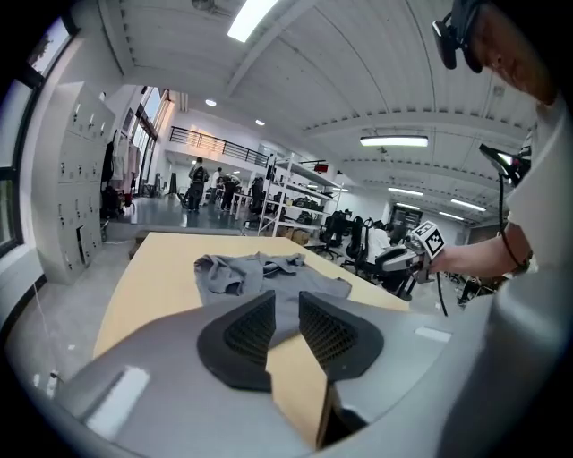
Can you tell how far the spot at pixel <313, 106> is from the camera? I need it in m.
1.96 m

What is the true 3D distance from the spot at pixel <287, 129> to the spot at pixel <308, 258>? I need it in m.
3.24 m

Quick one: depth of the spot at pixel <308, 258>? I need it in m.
0.84 m

